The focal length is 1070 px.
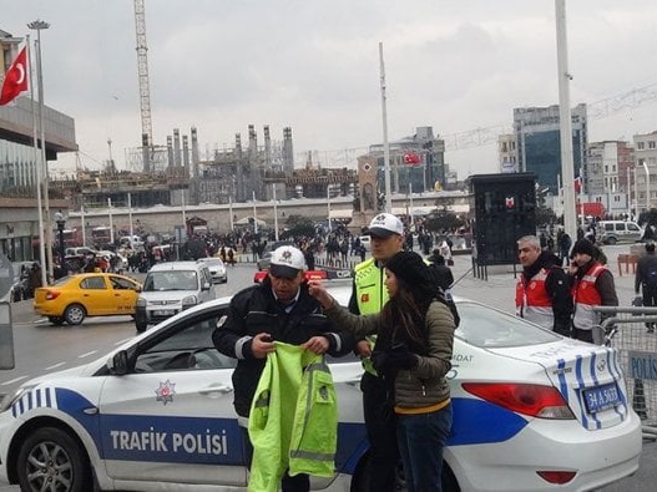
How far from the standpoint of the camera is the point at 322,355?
5.66 m

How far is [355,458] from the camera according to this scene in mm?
6425

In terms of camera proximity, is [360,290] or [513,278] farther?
[513,278]

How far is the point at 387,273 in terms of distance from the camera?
221 inches

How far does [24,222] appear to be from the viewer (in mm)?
64066

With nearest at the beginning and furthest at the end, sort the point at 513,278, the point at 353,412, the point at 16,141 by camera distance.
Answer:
the point at 353,412 < the point at 513,278 < the point at 16,141

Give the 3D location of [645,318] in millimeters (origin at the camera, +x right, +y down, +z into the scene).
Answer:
(2607, 595, 8760)

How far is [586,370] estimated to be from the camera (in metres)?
6.37

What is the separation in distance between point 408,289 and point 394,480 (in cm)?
118

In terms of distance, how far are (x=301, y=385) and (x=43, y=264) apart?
1637 inches

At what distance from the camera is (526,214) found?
36152mm

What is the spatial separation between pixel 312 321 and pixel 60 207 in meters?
67.9

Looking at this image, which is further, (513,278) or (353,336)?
(513,278)

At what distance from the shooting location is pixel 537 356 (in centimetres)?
634

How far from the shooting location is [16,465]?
25.1 ft

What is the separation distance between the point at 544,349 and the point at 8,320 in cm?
884

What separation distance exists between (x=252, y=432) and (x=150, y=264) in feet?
204

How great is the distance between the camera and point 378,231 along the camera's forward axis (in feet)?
20.1

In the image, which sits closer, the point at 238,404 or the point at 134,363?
the point at 238,404

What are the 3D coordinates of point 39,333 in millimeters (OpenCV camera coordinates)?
(-7946, 2398, 29324)

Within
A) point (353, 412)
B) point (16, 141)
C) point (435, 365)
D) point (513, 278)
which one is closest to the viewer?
point (435, 365)

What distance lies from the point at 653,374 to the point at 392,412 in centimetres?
376

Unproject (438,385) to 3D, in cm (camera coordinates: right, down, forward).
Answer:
(57, 73, 557)
